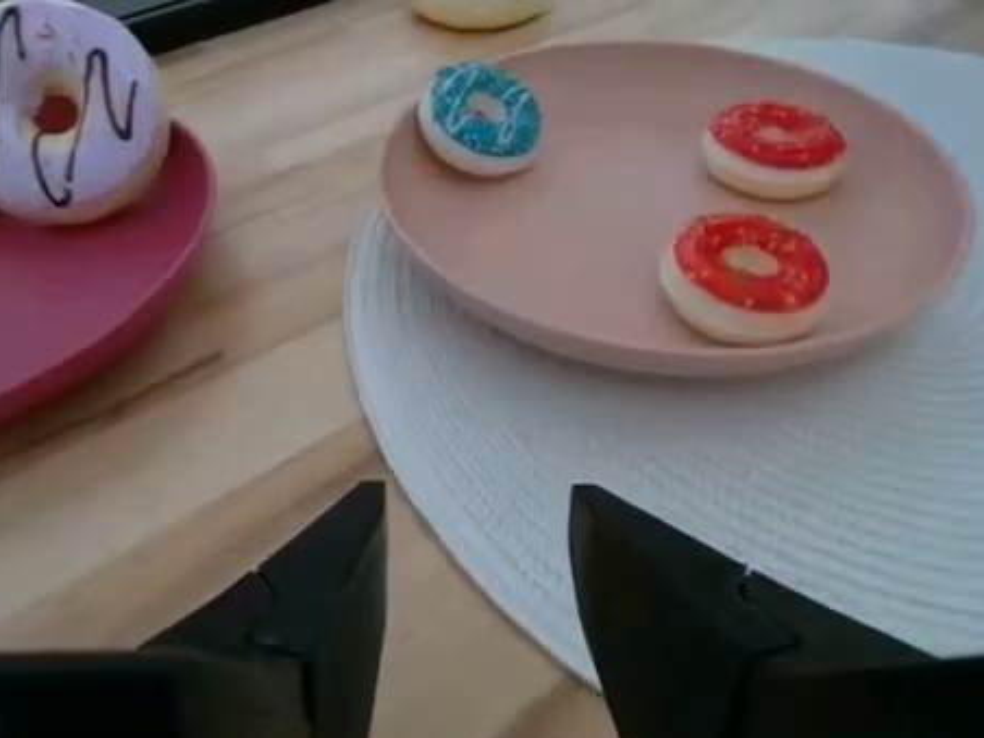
[request] Would panning the wrist camera slightly left bring the pink donut at (35,51) nearer the image centre?
[reply] yes
[request] A point one quarter of the way from the tiny red donut at (782,133) toward the blue donut at (501,138) lies on which side of the tiny red donut at (782,133), left or right?
[reply] left
[request] Does a push to the left in the image carry the pink donut at (35,51) toward or away from the blue donut at (501,138)?
[reply] away from
